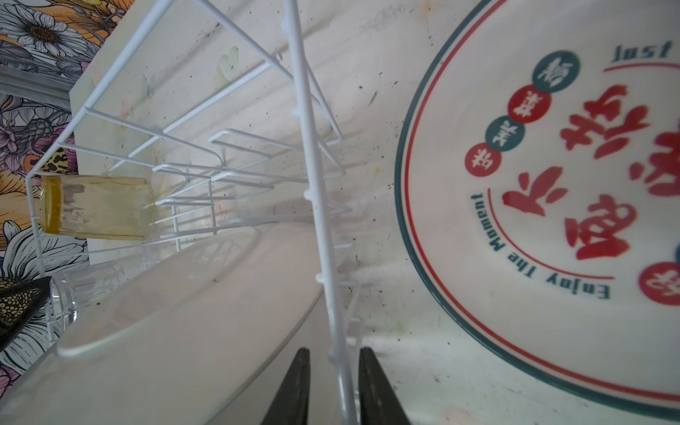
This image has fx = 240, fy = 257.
Camera view: the plate at column 537, row 173 left or right of the gripper?
Answer: Relative to the gripper, the plate at column 537, row 173 is on the right.
My camera shows the plate at column 537, row 173; should I move up or down in this frame to point straight at it?
Answer: Per the wrist feed, pointing the jaws at the plate at column 537, row 173 needs a move up.
From the tips of the fingers, how far forward along the approach axis is the plate at column 537, row 173? Answer in cm.
Answer: Looking down the gripper's axis, the fingertips are behind the plate at column 537, row 173 by 6.3 cm.
